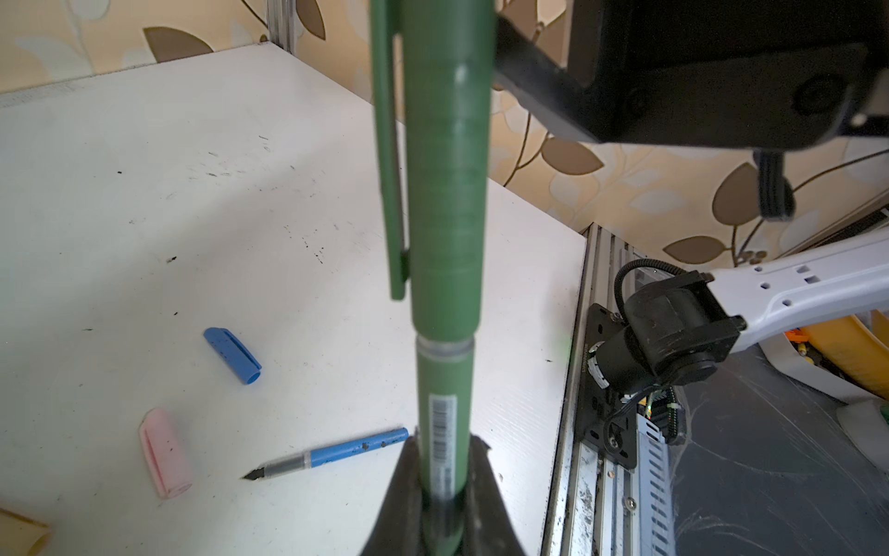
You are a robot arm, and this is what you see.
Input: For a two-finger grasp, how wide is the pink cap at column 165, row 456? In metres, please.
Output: 0.024 m
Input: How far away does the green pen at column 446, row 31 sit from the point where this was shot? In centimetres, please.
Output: 3.8 cm
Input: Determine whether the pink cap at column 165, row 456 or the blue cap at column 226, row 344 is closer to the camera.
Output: the pink cap
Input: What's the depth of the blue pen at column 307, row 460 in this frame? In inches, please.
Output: 9.5 in
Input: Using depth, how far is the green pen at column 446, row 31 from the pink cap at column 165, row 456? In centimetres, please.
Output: 29.8 cm
